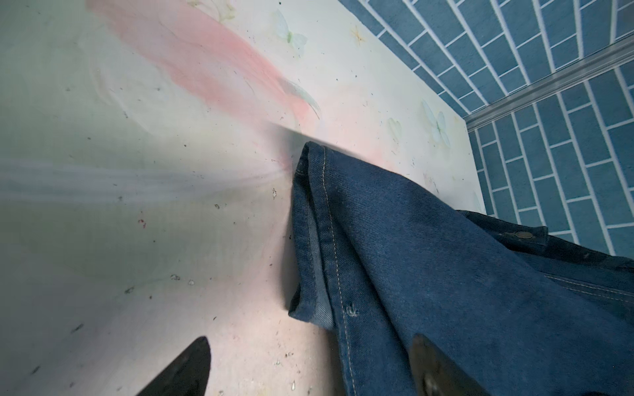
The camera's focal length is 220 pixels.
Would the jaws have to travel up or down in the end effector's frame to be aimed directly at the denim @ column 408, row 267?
down
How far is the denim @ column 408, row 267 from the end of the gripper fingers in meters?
0.117 m
